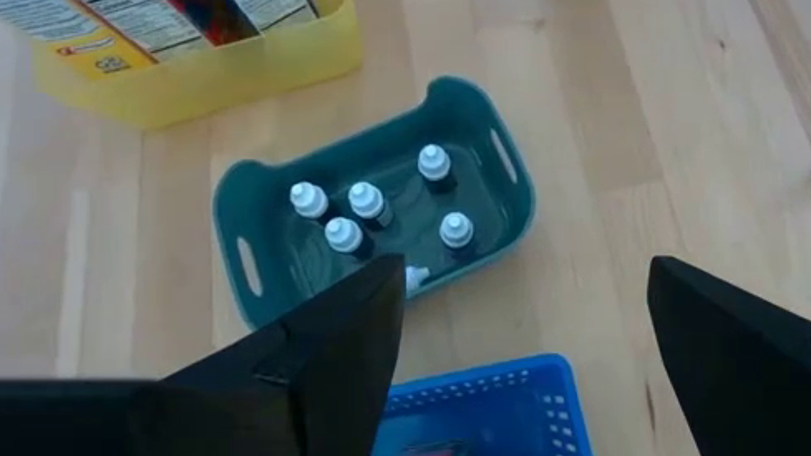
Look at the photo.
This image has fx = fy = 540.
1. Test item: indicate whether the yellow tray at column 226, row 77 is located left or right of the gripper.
Left, judging by the image.
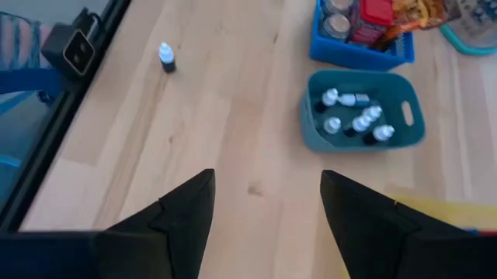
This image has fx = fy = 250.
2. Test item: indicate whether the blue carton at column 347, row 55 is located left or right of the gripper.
Right, judging by the image.
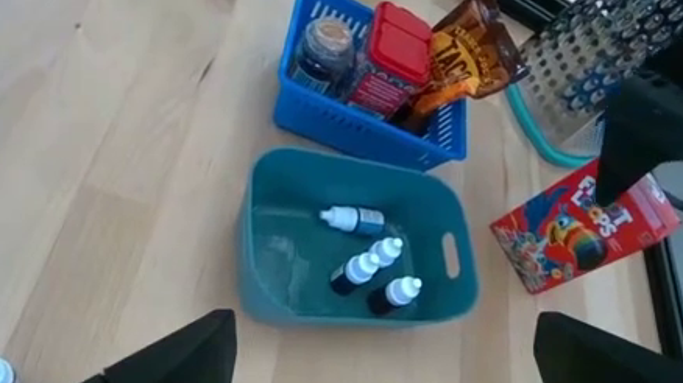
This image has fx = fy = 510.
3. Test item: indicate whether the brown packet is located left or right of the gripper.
Right, judging by the image.
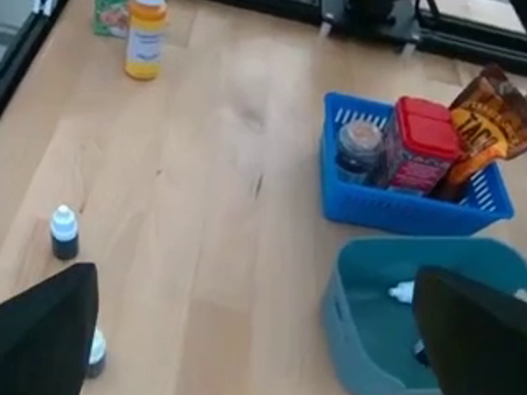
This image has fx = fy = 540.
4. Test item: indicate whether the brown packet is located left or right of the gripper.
Right, judging by the image.
